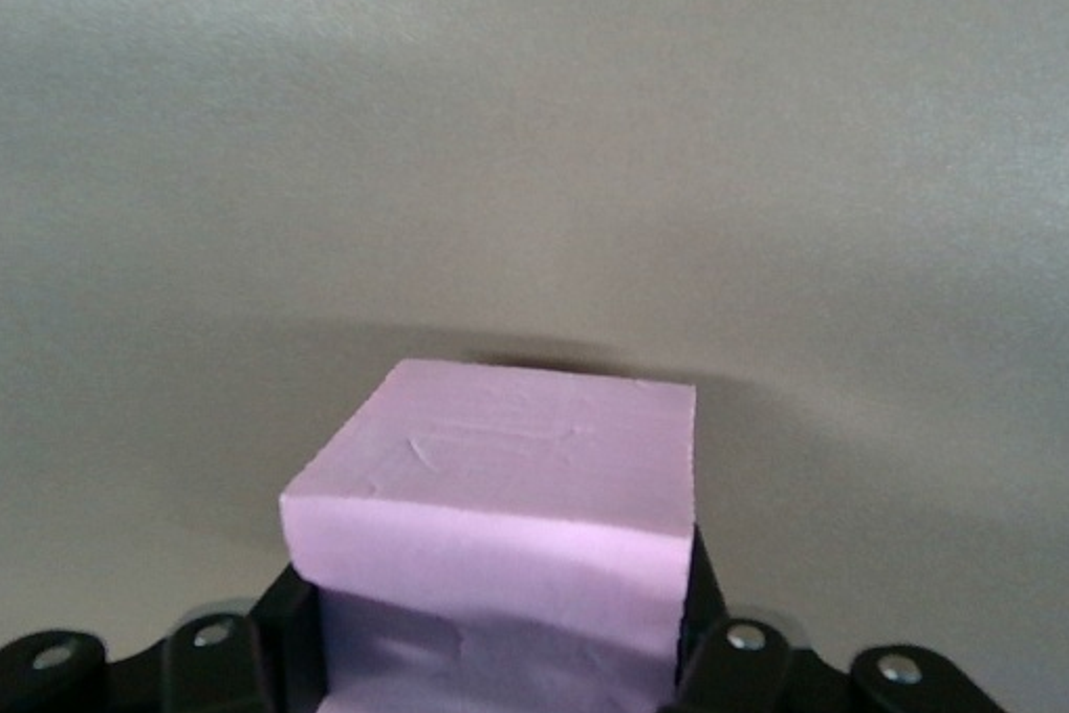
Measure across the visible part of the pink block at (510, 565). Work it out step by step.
Real span ~ 5.9 cm
Endpoints: (296, 565), (688, 565)
Apparent span = 688 - 296 = 392 px
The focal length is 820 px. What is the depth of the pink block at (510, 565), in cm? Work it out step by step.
Depth = focal length * real span / apparent span = 820 * 5.9 / 392 = 12.3 cm
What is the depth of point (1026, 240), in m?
0.189
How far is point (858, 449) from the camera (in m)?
0.201
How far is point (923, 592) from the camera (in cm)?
20.7
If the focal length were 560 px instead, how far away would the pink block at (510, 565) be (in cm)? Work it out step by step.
Depth = focal length * real span / apparent span = 560 * 5.9 / 392 = 8.4 cm
